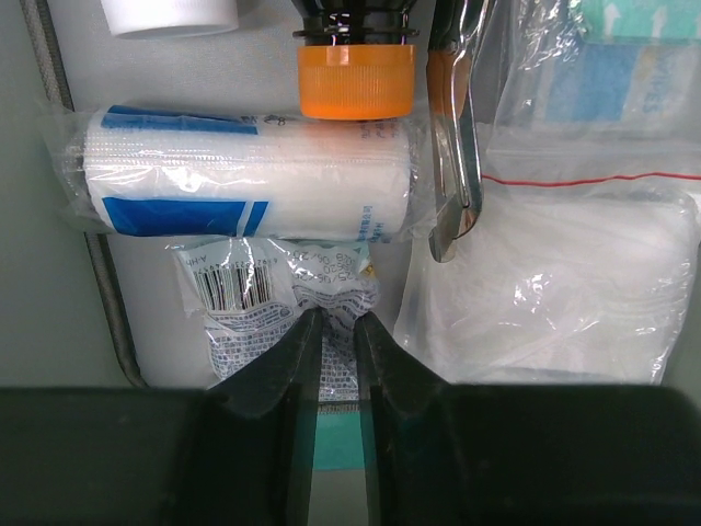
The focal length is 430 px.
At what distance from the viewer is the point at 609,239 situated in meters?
0.130

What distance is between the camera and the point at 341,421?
0.498ft

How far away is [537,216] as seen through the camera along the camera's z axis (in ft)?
0.423

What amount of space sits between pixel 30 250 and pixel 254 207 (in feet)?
0.198

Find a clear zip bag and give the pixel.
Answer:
(559, 274)

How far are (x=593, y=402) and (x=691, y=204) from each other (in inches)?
5.19

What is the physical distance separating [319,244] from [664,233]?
4.15 inches

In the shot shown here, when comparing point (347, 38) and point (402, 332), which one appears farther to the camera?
point (402, 332)

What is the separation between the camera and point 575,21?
0.342 feet

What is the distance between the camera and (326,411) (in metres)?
0.152

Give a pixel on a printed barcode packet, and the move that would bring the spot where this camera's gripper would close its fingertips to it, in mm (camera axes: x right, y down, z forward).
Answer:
(236, 294), offset (-32, -9, -12)

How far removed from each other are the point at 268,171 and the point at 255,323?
0.187 feet

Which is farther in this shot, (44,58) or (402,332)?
(402,332)

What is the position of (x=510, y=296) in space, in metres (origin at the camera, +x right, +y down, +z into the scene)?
(0.054, 0.009, 0.139)

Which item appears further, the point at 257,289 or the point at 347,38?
the point at 257,289

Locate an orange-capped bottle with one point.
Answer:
(356,77)

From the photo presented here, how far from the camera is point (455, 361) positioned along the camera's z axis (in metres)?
0.154

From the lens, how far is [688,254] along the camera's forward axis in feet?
0.440

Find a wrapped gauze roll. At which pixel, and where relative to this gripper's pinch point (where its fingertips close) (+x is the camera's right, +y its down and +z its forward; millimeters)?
[241,175], offset (-23, -41, -43)

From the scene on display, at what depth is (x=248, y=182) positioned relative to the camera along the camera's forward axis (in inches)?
4.20

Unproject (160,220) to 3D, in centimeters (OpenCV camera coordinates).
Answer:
(-4.7, -1.2, 11.0)
